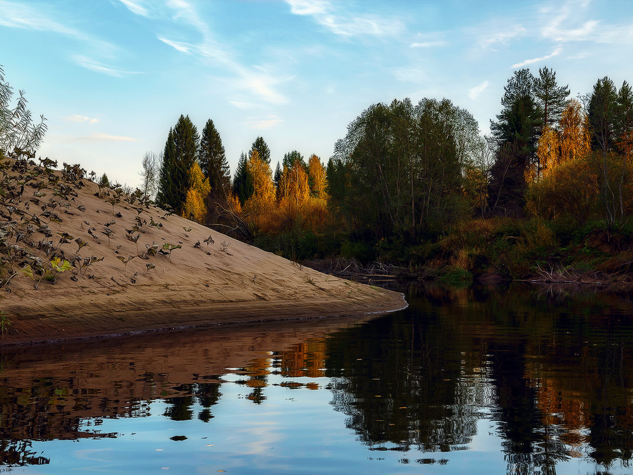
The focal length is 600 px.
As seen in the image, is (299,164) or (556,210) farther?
(299,164)

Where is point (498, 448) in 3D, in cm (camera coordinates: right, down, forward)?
(151, 176, 502)

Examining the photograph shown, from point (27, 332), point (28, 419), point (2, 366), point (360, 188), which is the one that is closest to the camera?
point (28, 419)

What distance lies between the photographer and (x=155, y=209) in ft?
69.9

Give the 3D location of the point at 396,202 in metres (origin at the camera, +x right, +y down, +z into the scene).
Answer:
(6.74, -2.92, 50.58)

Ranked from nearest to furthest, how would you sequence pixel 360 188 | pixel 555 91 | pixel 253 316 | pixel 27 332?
pixel 27 332
pixel 253 316
pixel 360 188
pixel 555 91

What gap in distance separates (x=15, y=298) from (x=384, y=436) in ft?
30.5

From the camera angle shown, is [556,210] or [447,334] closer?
[447,334]

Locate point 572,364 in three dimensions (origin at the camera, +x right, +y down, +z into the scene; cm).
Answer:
(397, 196, 932)

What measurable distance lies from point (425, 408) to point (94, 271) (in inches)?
401

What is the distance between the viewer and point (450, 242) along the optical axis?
4763cm

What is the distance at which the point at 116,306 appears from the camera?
13.4 metres

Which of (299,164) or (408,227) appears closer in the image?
(408,227)

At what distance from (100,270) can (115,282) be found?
0.59m

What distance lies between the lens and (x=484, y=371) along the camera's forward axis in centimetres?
859

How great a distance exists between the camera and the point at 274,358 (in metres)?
9.96

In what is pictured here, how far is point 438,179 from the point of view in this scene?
166ft

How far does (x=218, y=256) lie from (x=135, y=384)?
11108mm

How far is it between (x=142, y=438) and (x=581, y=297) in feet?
78.4

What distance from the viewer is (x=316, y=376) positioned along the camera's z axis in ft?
27.7

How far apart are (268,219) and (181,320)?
49.5 m

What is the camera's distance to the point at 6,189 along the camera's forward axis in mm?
16087

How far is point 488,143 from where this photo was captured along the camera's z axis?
68.7 meters
